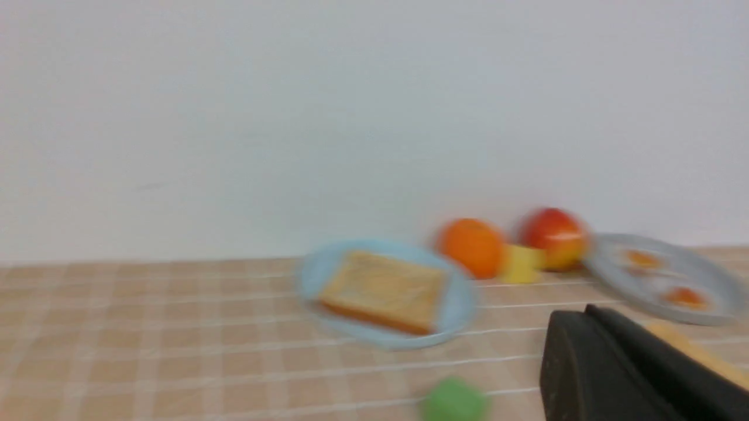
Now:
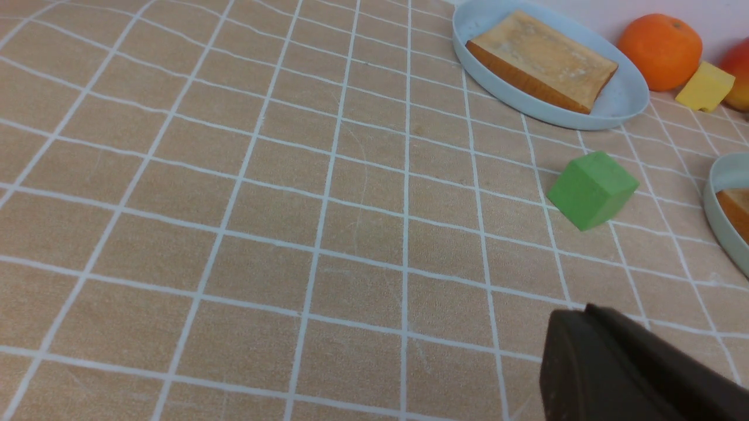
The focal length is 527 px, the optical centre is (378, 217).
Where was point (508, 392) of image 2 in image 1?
out of view
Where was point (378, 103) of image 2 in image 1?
[250, 386]
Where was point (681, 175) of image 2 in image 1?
[527, 357]
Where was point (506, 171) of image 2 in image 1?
[380, 413]
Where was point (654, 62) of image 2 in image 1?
[472, 260]
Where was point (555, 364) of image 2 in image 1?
on the gripper
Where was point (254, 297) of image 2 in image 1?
out of view
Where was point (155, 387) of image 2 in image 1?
out of view
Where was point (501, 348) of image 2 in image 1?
out of view
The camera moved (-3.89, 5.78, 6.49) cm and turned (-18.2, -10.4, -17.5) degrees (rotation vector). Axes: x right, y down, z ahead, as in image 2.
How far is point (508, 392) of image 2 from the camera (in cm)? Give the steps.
Same point in image 1: out of view, so can't triangulate
Estimated depth: about 25.4 cm
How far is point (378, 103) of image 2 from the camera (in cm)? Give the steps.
Same point in image 1: (250, 386)
Lens distortion: small
Corrected for the turn = (250, 386) rotated by (18.2, 10.4, 17.5) degrees = (333, 184)
Parallax in y = 184 - 103 = 81 px
Pixels from centre = 184 - 217 = -33 px
Depth = (focal length * move down - pixels from centre * move ahead) / parallax = (527 * 5.78 - (-33) * 6.49) / 81 = (3046.06 - (-214.17)) / 81 = 3260.23 / 81 = 40.2 cm
